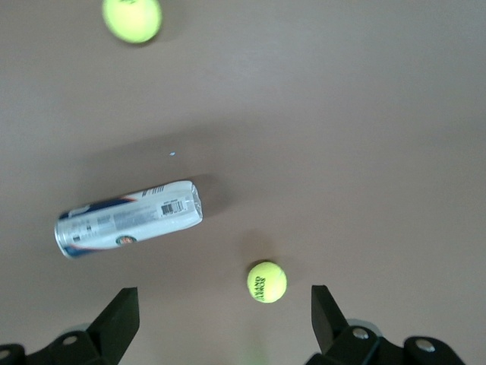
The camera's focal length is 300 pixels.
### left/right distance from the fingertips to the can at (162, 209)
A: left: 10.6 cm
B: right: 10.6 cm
A

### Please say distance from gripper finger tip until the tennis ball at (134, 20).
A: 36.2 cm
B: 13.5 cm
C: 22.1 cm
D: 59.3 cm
A

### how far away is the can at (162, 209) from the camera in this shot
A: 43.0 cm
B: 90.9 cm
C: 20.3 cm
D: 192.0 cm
A

